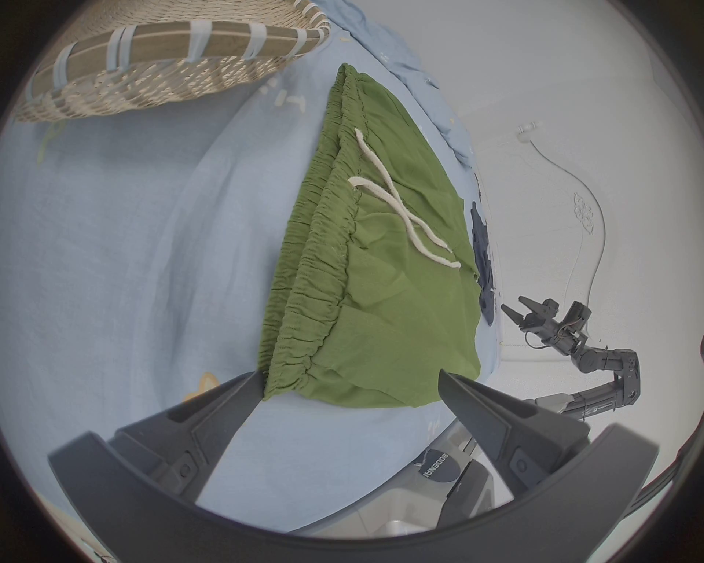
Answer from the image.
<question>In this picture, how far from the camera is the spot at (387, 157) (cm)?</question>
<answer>18.1 cm or so.</answer>
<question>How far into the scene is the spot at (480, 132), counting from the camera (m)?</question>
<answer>Its depth is about 0.986 m.</answer>
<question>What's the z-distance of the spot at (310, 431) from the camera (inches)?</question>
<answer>I'd say 4.6 in.</answer>
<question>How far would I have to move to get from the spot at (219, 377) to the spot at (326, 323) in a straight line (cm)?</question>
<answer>I get 7.0 cm.</answer>
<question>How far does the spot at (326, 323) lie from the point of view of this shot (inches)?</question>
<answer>The depth is 4.4 in.</answer>
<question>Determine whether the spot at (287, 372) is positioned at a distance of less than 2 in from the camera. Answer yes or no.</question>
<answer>No</answer>
